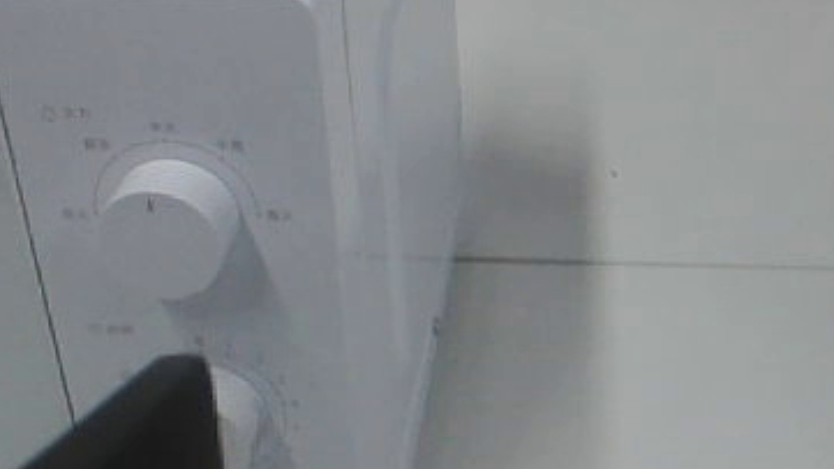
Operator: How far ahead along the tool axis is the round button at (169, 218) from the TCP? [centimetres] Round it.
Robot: 19
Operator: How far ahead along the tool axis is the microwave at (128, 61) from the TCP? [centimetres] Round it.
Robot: 19
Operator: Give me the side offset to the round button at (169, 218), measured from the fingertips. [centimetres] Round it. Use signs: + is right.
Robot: -9
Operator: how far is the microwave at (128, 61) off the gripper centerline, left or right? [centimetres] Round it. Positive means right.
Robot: -10
